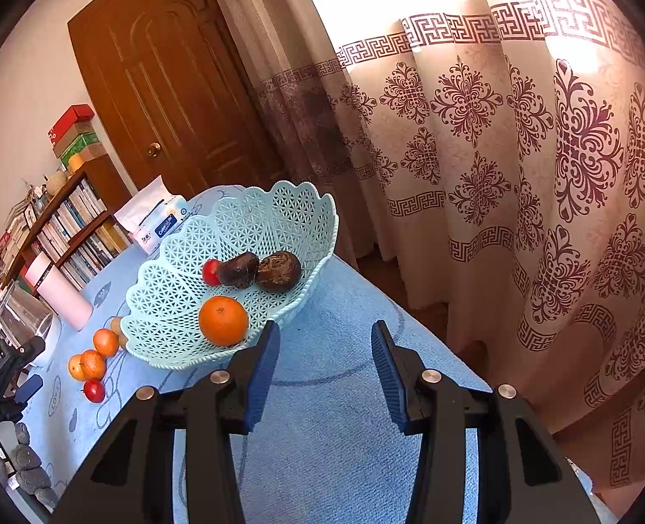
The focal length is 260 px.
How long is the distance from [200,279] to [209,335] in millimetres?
110

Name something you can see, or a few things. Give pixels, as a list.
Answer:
- patterned curtain [516, 163]

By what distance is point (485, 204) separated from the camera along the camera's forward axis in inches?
16.03

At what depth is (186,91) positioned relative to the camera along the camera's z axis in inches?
36.49

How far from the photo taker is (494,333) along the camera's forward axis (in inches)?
23.27

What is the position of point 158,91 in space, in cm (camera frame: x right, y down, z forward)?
(-80.1, -82.9, 86.7)

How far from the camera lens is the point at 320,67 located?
0.656 metres

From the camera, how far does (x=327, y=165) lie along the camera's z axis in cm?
89.7

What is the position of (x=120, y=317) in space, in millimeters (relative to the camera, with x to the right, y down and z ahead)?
(-265, 73, 258)

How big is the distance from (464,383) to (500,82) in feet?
1.344

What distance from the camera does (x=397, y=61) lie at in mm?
409

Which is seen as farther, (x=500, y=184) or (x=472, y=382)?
(x=500, y=184)

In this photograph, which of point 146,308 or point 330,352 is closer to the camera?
point 330,352

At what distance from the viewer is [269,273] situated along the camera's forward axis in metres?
0.210

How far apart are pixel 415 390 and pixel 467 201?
403 millimetres

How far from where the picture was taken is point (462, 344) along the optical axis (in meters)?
0.684

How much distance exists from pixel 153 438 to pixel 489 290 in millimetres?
654

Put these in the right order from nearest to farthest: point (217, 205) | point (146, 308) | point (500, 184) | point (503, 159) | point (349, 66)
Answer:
point (146, 308) → point (217, 205) → point (503, 159) → point (500, 184) → point (349, 66)
